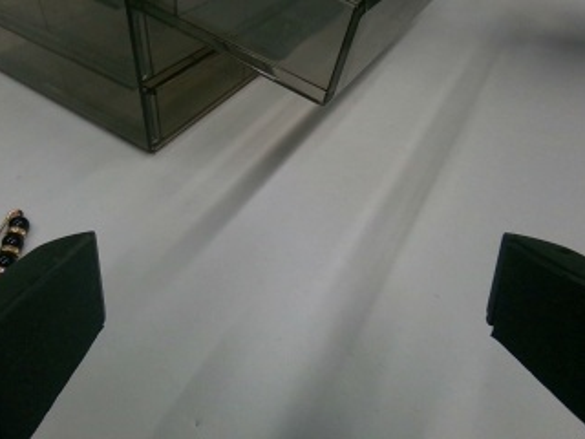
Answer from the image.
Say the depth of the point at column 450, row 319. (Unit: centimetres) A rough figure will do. The point at column 450, row 319 sits about 16 cm away.
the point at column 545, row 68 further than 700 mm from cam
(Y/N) N
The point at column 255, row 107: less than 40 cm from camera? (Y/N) Y
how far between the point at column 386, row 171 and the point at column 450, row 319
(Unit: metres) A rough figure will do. 0.08 m or so.
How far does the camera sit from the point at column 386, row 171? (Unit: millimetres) I'd estimate 212 mm.
